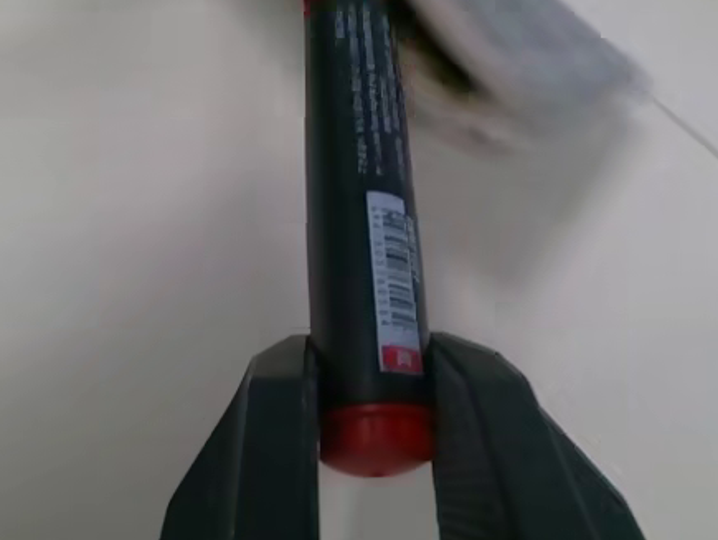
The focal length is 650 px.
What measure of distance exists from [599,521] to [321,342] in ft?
0.136

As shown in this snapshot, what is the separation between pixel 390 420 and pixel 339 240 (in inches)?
1.06

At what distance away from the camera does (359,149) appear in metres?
0.102

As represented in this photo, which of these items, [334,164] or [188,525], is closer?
[188,525]

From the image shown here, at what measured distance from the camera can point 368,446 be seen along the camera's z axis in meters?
0.083

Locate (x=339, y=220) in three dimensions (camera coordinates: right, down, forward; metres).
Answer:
(-0.003, -0.007, 0.096)

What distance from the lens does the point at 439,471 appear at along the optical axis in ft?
0.276

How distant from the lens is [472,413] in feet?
0.241

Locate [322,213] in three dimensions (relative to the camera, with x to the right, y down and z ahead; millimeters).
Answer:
(-6, -8, 98)

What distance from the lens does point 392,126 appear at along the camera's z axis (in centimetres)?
10.7

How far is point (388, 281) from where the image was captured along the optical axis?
0.093 m

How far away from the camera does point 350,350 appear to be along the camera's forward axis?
0.087 m

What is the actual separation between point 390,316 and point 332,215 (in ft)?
0.059

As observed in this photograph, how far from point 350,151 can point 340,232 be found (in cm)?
1.4

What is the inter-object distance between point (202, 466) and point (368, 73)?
0.072 metres

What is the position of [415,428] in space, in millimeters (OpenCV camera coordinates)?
(7, 21, 84)

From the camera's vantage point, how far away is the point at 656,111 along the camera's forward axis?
0.284 m

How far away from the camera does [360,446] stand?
8.3cm

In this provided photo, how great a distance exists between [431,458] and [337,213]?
0.122 ft
